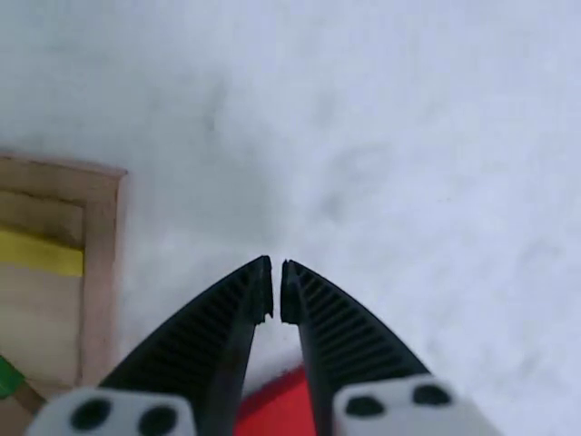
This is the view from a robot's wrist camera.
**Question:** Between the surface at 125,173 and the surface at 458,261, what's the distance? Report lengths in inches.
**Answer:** 4.4 in

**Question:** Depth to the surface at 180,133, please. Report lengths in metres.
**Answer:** 0.126 m

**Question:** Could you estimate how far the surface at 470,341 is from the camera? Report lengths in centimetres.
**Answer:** 14.7 cm

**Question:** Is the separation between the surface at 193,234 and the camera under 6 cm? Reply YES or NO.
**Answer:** NO

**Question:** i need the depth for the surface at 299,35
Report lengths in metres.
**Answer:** 0.115 m

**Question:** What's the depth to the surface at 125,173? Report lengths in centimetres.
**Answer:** 13.0 cm

